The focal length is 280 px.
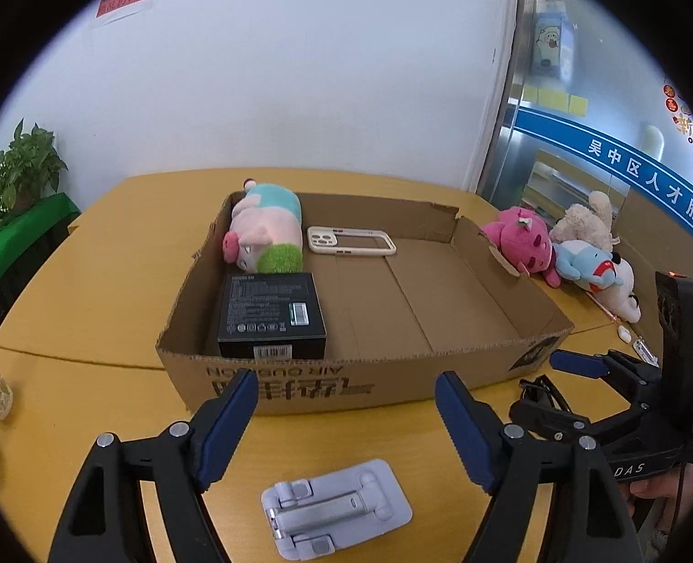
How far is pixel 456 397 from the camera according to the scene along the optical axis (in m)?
0.094

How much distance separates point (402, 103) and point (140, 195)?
830 mm

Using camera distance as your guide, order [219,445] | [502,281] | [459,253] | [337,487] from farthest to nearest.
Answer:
[459,253], [502,281], [337,487], [219,445]

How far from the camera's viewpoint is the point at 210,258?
28.9 cm

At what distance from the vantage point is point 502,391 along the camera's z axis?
280mm

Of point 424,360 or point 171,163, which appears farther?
point 171,163

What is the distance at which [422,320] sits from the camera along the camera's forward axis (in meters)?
0.352

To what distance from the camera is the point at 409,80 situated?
0.725 m

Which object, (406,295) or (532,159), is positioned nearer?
(406,295)

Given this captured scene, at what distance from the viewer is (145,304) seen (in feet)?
0.980

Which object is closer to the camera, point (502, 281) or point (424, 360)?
point (424, 360)

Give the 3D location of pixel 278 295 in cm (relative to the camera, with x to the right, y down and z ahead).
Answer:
(-6.8, 1.4, 27.9)

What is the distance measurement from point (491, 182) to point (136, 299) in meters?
1.163

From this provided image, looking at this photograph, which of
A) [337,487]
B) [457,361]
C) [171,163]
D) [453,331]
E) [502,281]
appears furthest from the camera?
[171,163]

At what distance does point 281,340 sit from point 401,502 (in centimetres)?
16.9

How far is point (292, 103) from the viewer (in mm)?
718

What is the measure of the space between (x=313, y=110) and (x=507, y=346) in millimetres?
823

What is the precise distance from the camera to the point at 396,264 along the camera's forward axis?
1.476ft

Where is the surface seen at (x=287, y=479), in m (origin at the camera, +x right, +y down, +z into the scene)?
(-0.046, 0.154, 0.177)

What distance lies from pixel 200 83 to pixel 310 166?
46.4 cm

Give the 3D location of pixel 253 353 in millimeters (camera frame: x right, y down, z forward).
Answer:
(-84, 64, 238)

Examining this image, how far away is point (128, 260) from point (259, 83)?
631 millimetres

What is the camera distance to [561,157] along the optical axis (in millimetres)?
655
